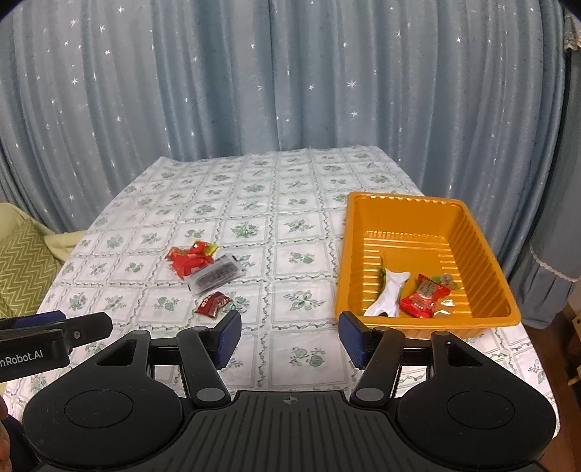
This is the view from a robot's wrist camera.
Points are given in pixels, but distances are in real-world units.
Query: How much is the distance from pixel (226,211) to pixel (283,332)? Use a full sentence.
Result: A straight line from pixel (226,211) to pixel (283,332) would be 323 millimeters long.
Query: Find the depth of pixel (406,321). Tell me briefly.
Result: From the lens, pixel (406,321) is about 244 millimeters away.
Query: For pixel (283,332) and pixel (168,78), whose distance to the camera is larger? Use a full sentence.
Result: From the camera's viewpoint, the farther of pixel (283,332) and pixel (168,78) is pixel (168,78).
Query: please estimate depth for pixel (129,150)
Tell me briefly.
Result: The photo places pixel (129,150) at a depth of 847 millimeters.
